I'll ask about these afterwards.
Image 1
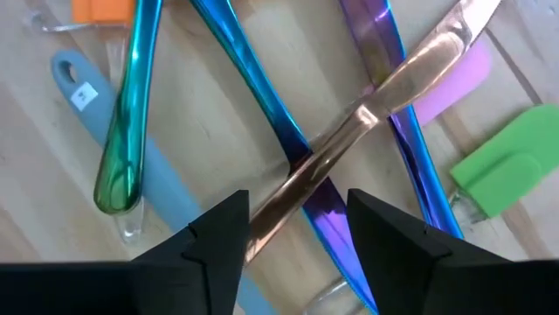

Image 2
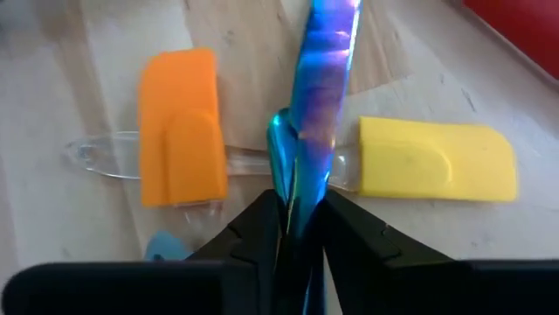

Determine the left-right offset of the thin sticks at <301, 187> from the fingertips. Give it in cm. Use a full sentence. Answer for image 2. The lateral offset of the thin sticks at <301, 187> from the gripper fingertips is 0.3 cm to the left.
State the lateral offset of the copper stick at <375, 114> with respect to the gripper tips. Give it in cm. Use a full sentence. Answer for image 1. The horizontal offset in the image from the tool tip to the copper stick at <375, 114> is 3.5 cm to the right.
